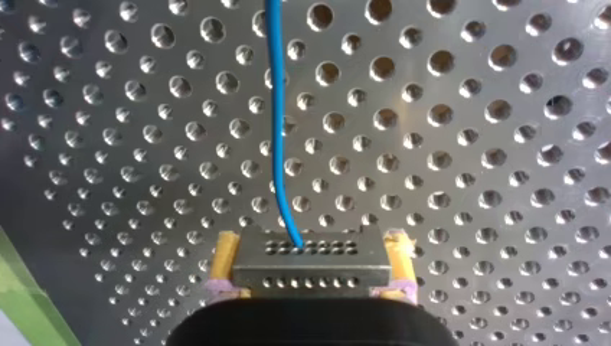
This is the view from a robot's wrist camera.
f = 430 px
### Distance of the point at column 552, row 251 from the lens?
~19.4 centimeters

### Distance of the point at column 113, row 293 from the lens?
~26.1 centimeters

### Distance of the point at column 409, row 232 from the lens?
~19.8 centimeters

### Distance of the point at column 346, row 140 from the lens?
~17.5 centimeters

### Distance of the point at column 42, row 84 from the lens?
~18.3 centimeters

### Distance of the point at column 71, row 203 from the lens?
~22.3 centimeters

